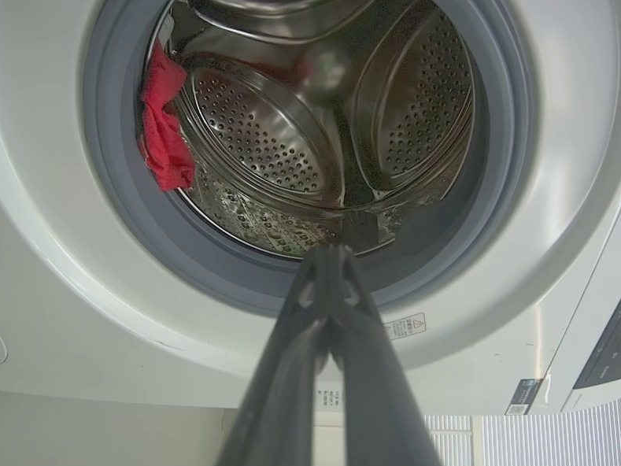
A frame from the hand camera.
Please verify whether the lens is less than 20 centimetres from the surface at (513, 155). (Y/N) N
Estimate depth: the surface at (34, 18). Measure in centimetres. 27.1
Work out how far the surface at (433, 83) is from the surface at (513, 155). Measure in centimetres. 38.6
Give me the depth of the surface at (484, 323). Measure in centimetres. 36.3
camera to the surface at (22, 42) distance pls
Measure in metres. 0.280
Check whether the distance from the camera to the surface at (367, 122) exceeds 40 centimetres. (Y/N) Y
